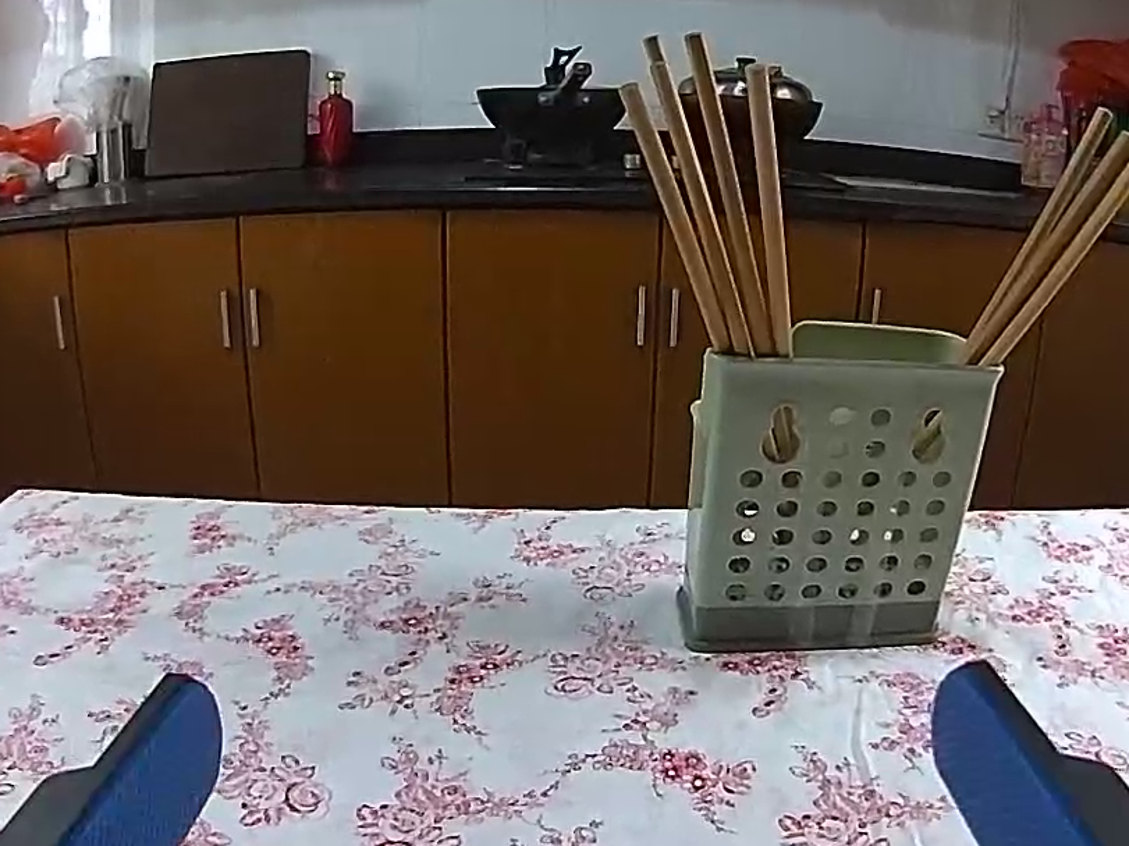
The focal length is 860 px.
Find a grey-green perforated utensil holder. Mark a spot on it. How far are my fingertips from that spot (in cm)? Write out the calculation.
Where the fingertips would meet: at (576, 653), depth ≈ 13.1 cm
Grey-green perforated utensil holder: at (831, 546), depth ≈ 36.6 cm
Ahead = object depth - fingertip depth = 36.6 - 13.1 = 23.5 cm
Right of the fingertips ≈ 11.2 cm
Down from the fingertips ≈ 1.7 cm
Distance = sqrt(ahead^2 + right^2 + down^2) = sqrt(23.5^2 + 11.2^2 + 1.7^2) = 26.1 cm
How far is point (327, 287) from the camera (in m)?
1.448
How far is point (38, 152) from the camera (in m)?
1.742
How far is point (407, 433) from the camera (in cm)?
154.6
